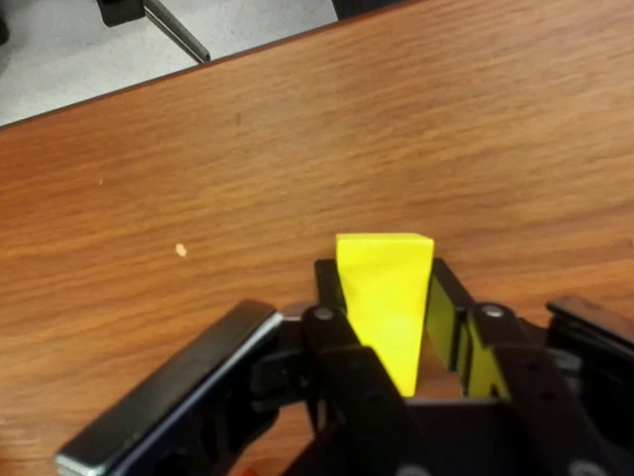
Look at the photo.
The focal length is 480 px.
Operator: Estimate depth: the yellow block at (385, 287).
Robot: The camera is 159 mm from the yellow block at (385, 287).
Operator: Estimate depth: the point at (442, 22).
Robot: The camera is 190 mm from the point at (442, 22).
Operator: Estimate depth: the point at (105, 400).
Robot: The camera is 218 mm from the point at (105, 400).
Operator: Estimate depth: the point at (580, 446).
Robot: The camera is 74 mm from the point at (580, 446).
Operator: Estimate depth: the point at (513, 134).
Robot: The camera is 184 mm from the point at (513, 134).
